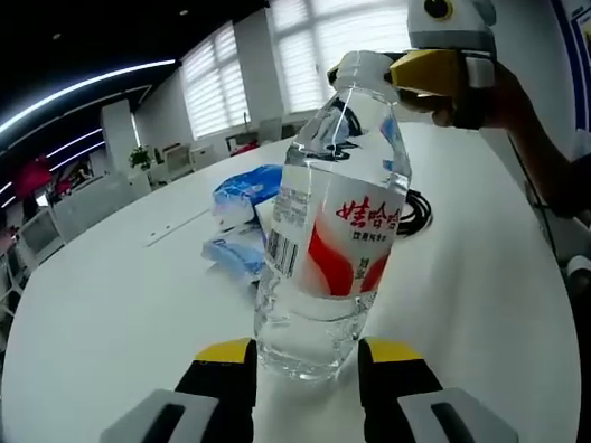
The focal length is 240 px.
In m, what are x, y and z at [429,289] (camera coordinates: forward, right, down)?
(0.172, 0.112, 0.057)

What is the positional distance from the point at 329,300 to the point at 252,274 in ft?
0.419

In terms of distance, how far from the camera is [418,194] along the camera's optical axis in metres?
0.315

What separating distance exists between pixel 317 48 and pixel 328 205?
2825 millimetres

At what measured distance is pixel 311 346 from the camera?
0.103 meters

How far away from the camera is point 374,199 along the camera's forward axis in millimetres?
88

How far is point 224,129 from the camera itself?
3715mm

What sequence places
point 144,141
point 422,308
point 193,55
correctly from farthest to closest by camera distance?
point 144,141 > point 193,55 > point 422,308

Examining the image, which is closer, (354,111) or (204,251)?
(354,111)

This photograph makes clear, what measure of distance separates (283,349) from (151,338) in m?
0.159

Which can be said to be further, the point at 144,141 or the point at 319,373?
the point at 144,141

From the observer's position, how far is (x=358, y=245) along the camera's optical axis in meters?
0.091

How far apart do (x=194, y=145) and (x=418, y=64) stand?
5.037 meters

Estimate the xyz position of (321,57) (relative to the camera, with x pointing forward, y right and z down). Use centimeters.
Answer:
(217.0, 24.9, -182.1)

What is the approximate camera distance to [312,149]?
0.092m

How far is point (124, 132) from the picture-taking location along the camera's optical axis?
4.541 meters

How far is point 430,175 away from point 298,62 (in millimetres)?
2655

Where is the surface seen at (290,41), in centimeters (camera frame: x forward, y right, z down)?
(227.0, -11.2, -216.8)

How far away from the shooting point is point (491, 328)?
116 millimetres

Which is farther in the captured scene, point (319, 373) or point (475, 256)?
point (475, 256)

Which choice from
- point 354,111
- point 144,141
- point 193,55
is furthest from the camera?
point 144,141

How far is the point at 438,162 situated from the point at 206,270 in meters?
0.536

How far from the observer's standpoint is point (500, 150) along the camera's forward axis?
1.462 m
